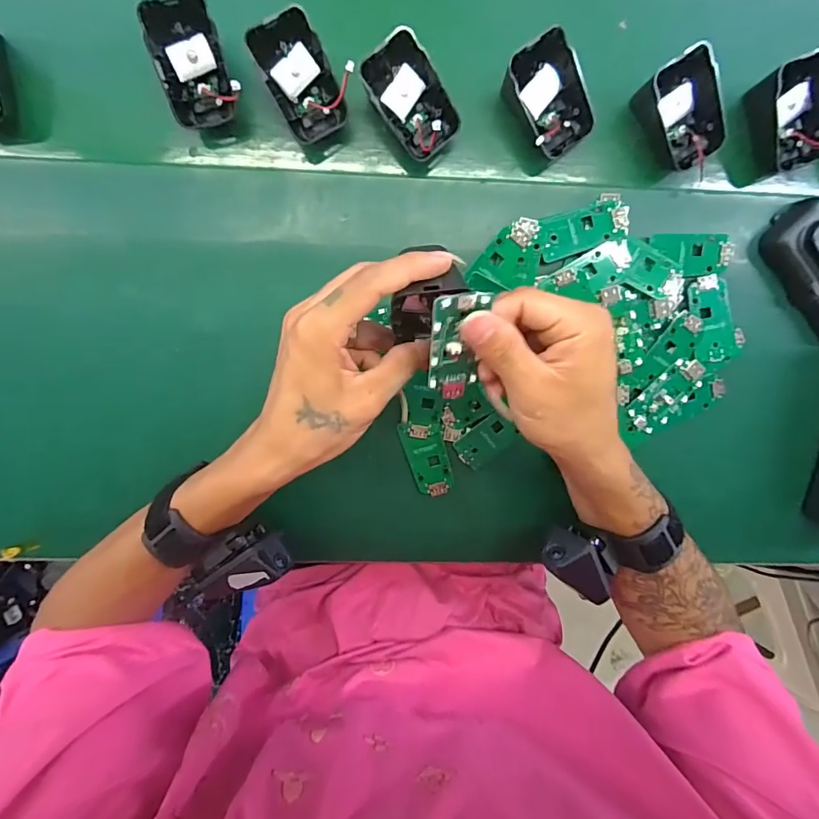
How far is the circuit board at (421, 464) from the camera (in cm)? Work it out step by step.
Edge pixels: (408, 423), (433, 497)
Real size: about 6.1 cm
Size in pixels = sqrt((433 - 408)^2 + (497 - 423)^2) = 78 px
Focal length: about 460 px
Distance from the camera = focal length * real size / size in pixels = 460 * 6.1 / 78 = 36.0 cm
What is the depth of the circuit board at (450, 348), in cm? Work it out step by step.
Edge pixels: (468, 291), (445, 399)
Real size: about 6.0 cm
Size in pixels = sqrt((468 - 445)^2 + (399 - 291)^2) = 110 px
Distance from the camera = focal length * real size / size in pixels = 460 * 6.0 / 110 = 25.1 cm
